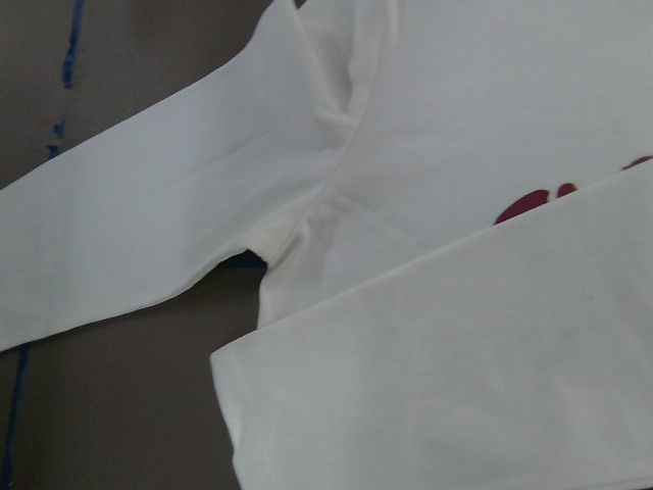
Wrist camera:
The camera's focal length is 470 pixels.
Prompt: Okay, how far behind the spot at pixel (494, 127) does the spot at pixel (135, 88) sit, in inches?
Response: 3.8

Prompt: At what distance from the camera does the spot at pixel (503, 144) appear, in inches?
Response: 10.0

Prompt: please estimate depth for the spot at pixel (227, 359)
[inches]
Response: 11.3

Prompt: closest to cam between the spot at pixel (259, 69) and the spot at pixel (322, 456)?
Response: spot at pixel (322, 456)

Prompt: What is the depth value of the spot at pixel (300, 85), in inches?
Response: 12.1

